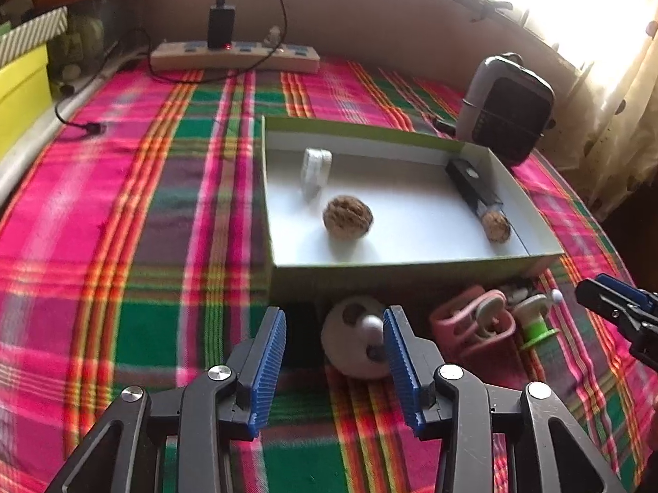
depth at the smaller walnut at (348, 219): 18.1 cm.
width of the smaller walnut at (348, 219) in scene: 3.0 cm.
measured depth of the plaid cloth: 14.8 cm.
